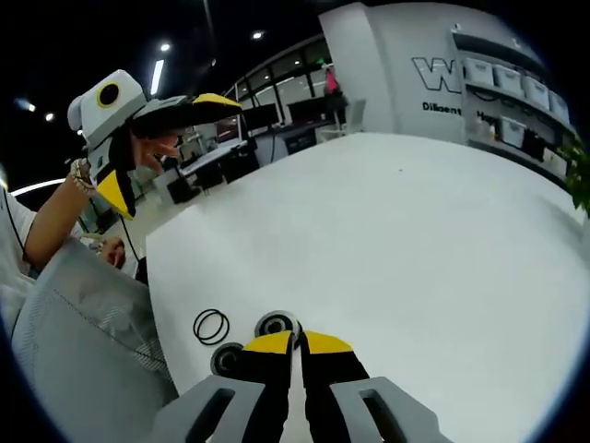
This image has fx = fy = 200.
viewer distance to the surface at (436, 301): 15 cm
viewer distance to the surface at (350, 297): 19 cm
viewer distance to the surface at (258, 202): 43 cm
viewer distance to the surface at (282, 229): 32 cm
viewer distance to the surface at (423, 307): 15 cm
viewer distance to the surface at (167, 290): 25 cm
